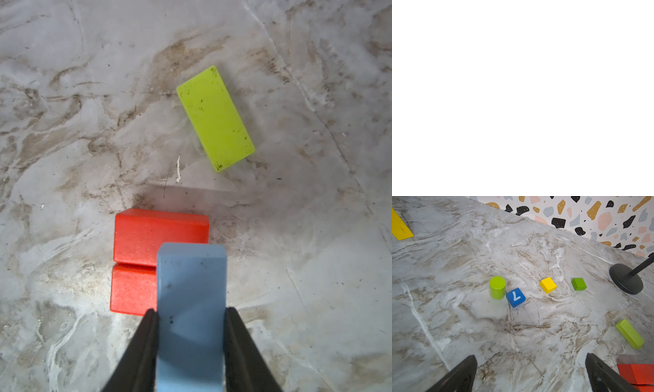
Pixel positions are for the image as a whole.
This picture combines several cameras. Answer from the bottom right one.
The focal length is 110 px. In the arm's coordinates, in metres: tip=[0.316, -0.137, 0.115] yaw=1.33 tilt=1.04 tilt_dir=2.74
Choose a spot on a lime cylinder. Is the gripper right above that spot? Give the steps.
Lime cylinder: pixel (497, 287)
Spot straight below the gripper: (514, 368)
Offset right in the image ≈ -0.044 m
Offset up in the image ≈ 0.117 m
Image right, in the arm's axes = (cos(yaw), sin(yaw)) = (cos(1.33), sin(1.33)) = (0.238, 0.971)
Image up, in the arm's axes = (-sin(yaw), cos(yaw)) = (-0.971, 0.238)
Move = offset right · image right + offset up · image up = -0.044 · (0.238, 0.971) + 0.117 · (-0.971, 0.238) = (-0.124, -0.015) m
Target = tip + move = (0.316, -0.137) + (-0.124, -0.015) = (0.192, -0.152) m
Distance to move = √((-0.124)² + (-0.015)²) = 0.125 m
Lined up (within 0.02 m)? 0.125 ≥ 0.02, so no
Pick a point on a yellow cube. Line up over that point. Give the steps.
Yellow cube: pixel (548, 284)
Spot straight below the gripper: (514, 368)
Offset right in the image ≈ 0.067 m
Offset up in the image ≈ 0.161 m
Image right, in the arm's axes = (cos(yaw), sin(yaw)) = (cos(1.33), sin(1.33)) = (0.238, 0.971)
Image up, in the arm's axes = (-sin(yaw), cos(yaw)) = (-0.971, 0.238)
Move = offset right · image right + offset up · image up = 0.067 · (0.238, 0.971) + 0.161 · (-0.971, 0.238) = (-0.140, 0.103) m
Target = tip + move = (0.316, -0.137) + (-0.140, 0.103) = (0.176, -0.034) m
Distance to move = √((-0.140)² + 0.103²) = 0.174 m
Lined up before the move (within 0.02 m)? 0.174 ≥ 0.02, so no
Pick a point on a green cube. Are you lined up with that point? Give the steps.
Green cube: pixel (578, 283)
Spot straight below the gripper: (514, 368)
Offset right in the image ≈ 0.154 m
Offset up in the image ≈ 0.178 m
Image right, in the arm's axes = (cos(yaw), sin(yaw)) = (cos(1.33), sin(1.33)) = (0.238, 0.971)
Image up, in the arm's axes = (-sin(yaw), cos(yaw)) = (-0.971, 0.238)
Move = offset right · image right + offset up · image up = 0.154 · (0.238, 0.971) + 0.178 · (-0.971, 0.238) = (-0.136, 0.192) m
Target = tip + move = (0.316, -0.137) + (-0.136, 0.192) = (0.180, 0.055) m
Distance to move = √((-0.136)² + 0.192²) = 0.235 m
Lined up (within 0.02 m)? 0.235 ≥ 0.02, so no
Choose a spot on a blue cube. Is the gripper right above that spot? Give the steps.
Blue cube: pixel (516, 297)
Spot straight below the gripper: (514, 368)
Offset right in the image ≈ -0.008 m
Offset up in the image ≈ 0.115 m
Image right, in the arm's axes = (cos(yaw), sin(yaw)) = (cos(1.33), sin(1.33)) = (0.238, 0.971)
Image up, in the arm's axes = (-sin(yaw), cos(yaw)) = (-0.971, 0.238)
Move = offset right · image right + offset up · image up = -0.008 · (0.238, 0.971) + 0.115 · (-0.971, 0.238) = (-0.114, 0.020) m
Target = tip + move = (0.316, -0.137) + (-0.114, 0.020) = (0.202, -0.117) m
Distance to move = √((-0.114)² + 0.020²) = 0.116 m
Lined up (within 0.02 m)? 0.116 ≥ 0.02, so no
